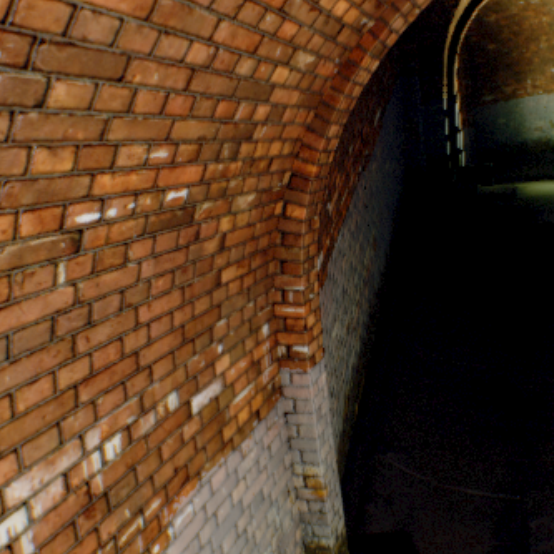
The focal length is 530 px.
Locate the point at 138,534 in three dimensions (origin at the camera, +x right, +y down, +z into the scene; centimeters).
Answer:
(-53, 104, 231)

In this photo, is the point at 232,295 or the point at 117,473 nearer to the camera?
the point at 117,473

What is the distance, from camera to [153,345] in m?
2.33

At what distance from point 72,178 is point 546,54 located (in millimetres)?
15907

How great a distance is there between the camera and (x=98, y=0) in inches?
52.8

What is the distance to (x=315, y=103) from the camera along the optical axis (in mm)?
2885

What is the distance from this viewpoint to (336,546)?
3721 millimetres

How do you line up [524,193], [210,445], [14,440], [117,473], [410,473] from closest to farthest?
[14,440] → [117,473] → [210,445] → [410,473] → [524,193]

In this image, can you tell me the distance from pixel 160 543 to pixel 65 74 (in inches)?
76.1

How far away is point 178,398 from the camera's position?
2.53 m

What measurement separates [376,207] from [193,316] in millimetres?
3794

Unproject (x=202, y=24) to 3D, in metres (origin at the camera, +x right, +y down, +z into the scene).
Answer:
(-0.22, -0.79, 1.69)

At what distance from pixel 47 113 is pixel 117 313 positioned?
842 mm

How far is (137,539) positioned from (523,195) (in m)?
10.6

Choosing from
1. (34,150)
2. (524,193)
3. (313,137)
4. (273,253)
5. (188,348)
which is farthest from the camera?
(524,193)

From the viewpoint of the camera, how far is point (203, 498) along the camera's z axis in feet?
8.93

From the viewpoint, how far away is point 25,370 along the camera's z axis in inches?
69.3

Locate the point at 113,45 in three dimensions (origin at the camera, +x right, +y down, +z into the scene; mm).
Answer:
(-414, -614, 1478)

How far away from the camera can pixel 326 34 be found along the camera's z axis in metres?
2.40

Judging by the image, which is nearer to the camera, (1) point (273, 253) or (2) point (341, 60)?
(2) point (341, 60)

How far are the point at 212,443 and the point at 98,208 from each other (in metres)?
1.45

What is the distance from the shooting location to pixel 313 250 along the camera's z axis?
3382 millimetres

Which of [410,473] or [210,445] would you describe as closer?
[210,445]
